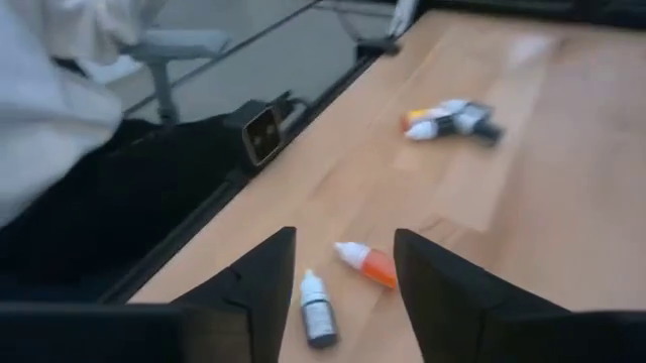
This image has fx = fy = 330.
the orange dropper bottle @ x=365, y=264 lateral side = Right
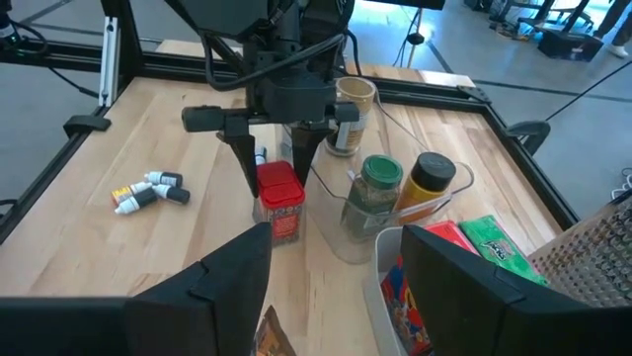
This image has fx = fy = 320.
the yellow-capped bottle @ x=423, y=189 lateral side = Right
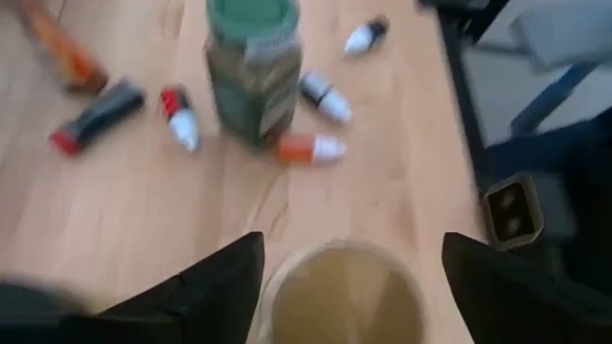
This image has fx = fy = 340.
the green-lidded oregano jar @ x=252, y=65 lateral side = Left
